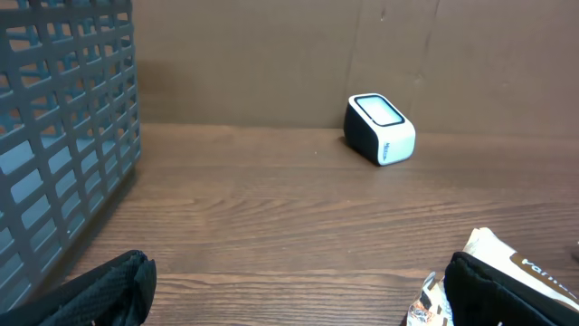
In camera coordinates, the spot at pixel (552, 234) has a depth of 0.38 metres.
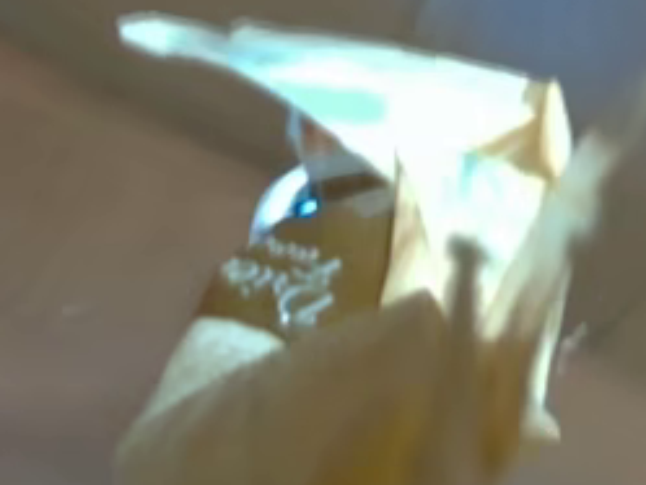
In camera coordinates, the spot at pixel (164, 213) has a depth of 0.40 metres.
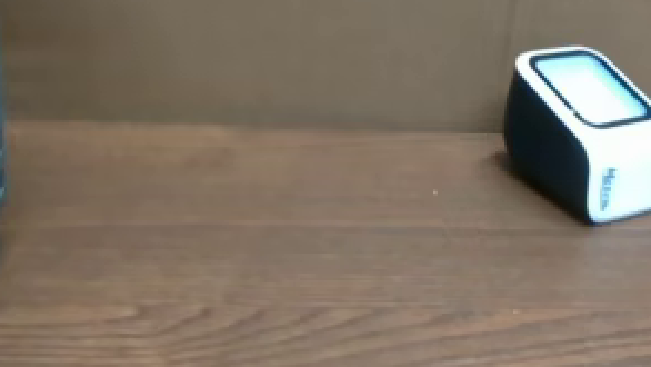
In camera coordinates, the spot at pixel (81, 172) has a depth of 0.54 metres.
